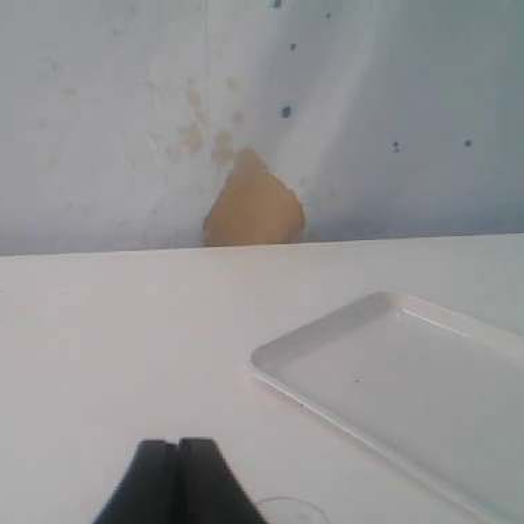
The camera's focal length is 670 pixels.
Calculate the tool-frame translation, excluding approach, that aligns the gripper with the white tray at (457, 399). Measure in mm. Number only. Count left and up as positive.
(-194, -151)
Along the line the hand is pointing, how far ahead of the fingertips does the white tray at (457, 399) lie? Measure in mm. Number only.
299
